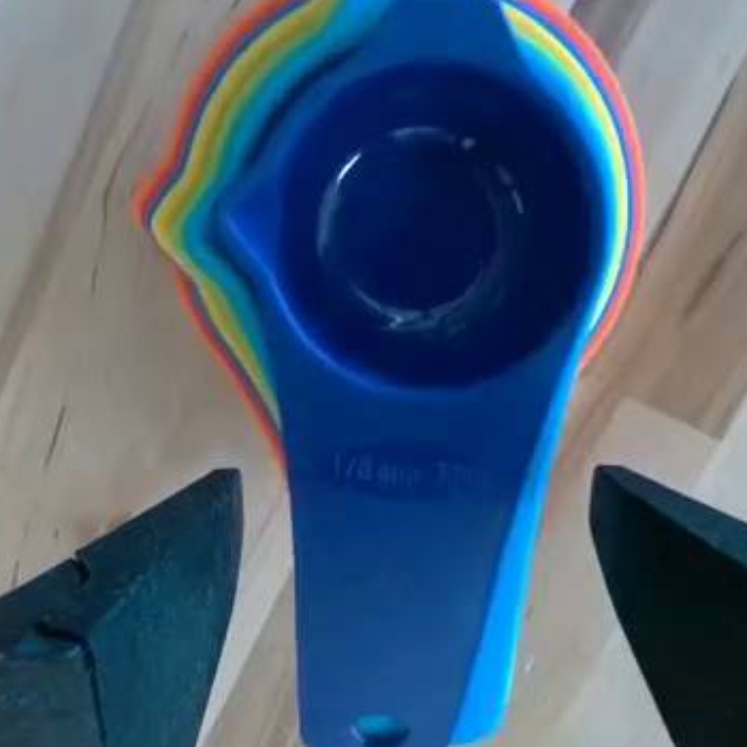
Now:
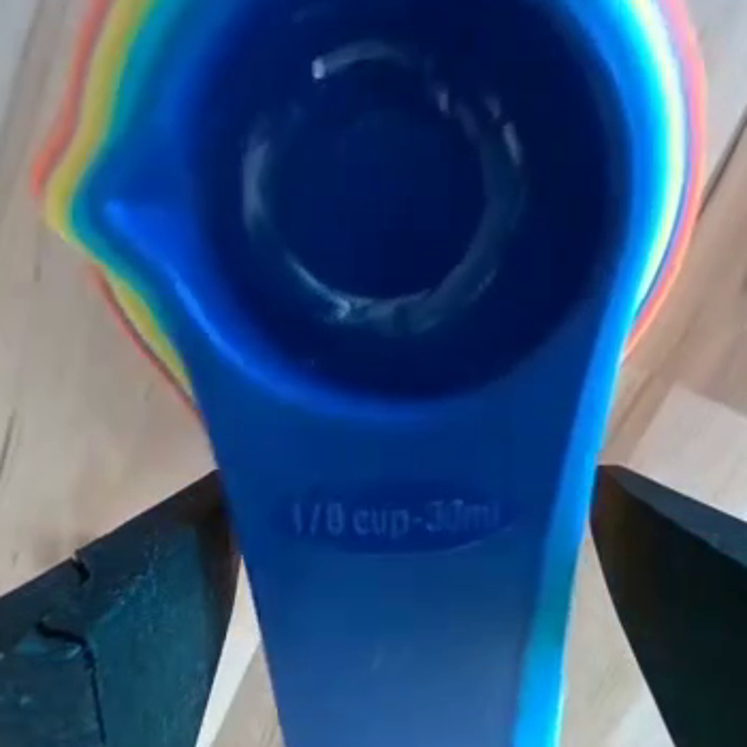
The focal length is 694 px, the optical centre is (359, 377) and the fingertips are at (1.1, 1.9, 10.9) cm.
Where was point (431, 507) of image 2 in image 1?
[437, 466]
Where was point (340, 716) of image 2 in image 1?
[352, 630]
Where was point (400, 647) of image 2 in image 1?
[401, 577]
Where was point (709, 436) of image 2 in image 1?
[655, 438]
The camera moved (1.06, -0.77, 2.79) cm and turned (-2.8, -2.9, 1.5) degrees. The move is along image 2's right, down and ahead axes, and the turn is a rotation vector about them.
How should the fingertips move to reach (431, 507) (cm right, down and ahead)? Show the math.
Match in image 1: (437, 466)
Lens distortion: small
Without the rotation = (437, 466) rotated by (2.8, 2.9, -1.5) degrees = (474, 430)
Parallax in y = 430 − 507 = -77 px
Pixels from centre = 430 − 377 = 53 px
Depth = (focal length × move down − pixels from centre × move ahead) ÷ parallax = (694 × (-0.77) − 53 × 2.79) ÷ (-77) = (-534.38 − 147.87) ÷ (-77) = -682.25 ÷ (-77) = 8.9 cm
Right of the camera = (x − centre x) × depth ÷ focal length = (431 − 359) × 8.9 ÷ 694 = 0.9 cm
Down from the camera = (y − centre y) × depth ÷ focal length = (507 − 377) × 8.9 ÷ 694 = 1.7 cm
Offset = (right, down, depth) − fingertips = (0.9, 1.7, 8.9) − (1.1, 1.9, 10.9) = (-0.2, -0.2, -2.0) cm
Between the fingers? yes
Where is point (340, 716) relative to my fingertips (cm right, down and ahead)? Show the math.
Match in image 1: (352, 630)
Lens distortion: small
Without the rotation = (352, 630) rotated by (2.8, 2.9, -1.5) degrees = (393, 592)
Parallax in y = 592 − 716 = -124 px
Pixels from centre = 592 − 377 = 215 px
Depth = (focal length × move down − pixels from centre × move ahead) ÷ parallax = (694 × (-0.77) − 215 × 2.79) ÷ (-124) = (-534.38 − 599.85) ÷ (-124) = -1134.23 ÷ (-124) = 9.1 cm
Right of the camera = (x − centre x) × depth ÷ focal length = (340 − 359) × 9.1 ÷ 694 = -0.2 cm
Down from the camera = (y − centre y) × depth ÷ focal length = (716 − 377) × 9.1 ÷ 694 = 4.4 cm
Offset = (right, down, depth) − fingertips = (-0.2, 4.4, 9.1) − (1.1, 1.9, 10.9) = (-1.3, 2.5, -1.8) cm
Between the fingers? no
